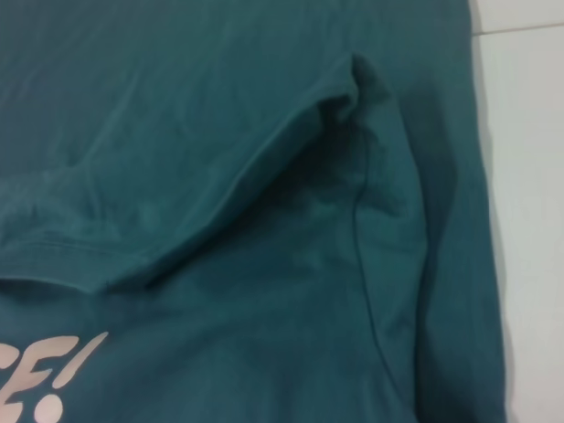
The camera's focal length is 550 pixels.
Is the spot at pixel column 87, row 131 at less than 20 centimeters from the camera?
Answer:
no
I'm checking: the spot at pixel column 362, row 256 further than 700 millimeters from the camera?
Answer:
no
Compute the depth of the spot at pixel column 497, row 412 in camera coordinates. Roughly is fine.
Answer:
21 centimeters
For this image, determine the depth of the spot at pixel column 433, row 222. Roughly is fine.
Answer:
26 centimeters
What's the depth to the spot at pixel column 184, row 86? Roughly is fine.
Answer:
37 centimeters
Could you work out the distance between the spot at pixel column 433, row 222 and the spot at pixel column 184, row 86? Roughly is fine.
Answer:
20 centimeters
